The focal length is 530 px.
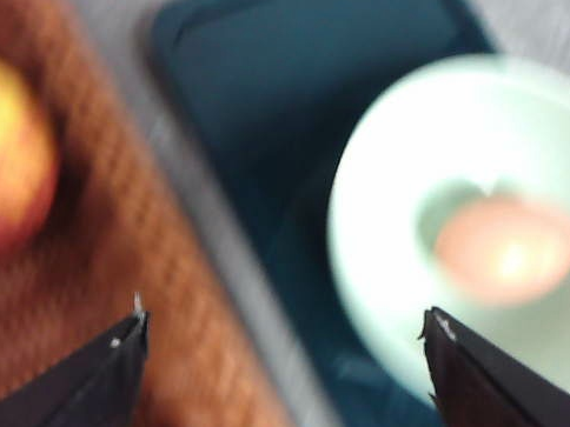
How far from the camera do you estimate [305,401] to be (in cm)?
23.5

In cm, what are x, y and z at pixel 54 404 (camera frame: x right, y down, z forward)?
(-3.6, 3.0, 8.7)

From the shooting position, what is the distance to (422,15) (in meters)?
0.285

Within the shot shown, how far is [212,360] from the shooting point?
173mm

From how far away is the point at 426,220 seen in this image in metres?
0.262

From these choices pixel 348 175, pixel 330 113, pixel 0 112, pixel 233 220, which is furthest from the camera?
pixel 330 113

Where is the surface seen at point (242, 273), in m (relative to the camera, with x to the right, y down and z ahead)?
(-0.019, 0.027, 0.240)

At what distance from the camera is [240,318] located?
9.29 inches

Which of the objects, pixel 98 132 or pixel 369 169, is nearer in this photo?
pixel 98 132

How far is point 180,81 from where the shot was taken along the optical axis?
25.2 centimetres

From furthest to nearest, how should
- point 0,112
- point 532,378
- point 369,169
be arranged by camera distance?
point 369,169
point 0,112
point 532,378

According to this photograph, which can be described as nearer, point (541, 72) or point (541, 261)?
point (541, 261)

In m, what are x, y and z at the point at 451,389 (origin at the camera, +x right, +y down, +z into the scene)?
(0.034, 0.036, 0.110)

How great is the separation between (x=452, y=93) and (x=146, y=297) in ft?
0.497

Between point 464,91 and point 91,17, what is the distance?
0.176 meters

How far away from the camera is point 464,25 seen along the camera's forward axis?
287 mm

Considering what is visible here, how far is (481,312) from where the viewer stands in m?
0.256

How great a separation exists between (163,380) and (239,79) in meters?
0.142

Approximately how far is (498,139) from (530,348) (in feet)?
0.316

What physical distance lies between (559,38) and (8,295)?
30.9 cm

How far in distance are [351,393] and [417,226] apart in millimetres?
84

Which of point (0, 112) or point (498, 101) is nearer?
point (0, 112)

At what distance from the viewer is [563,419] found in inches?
3.18
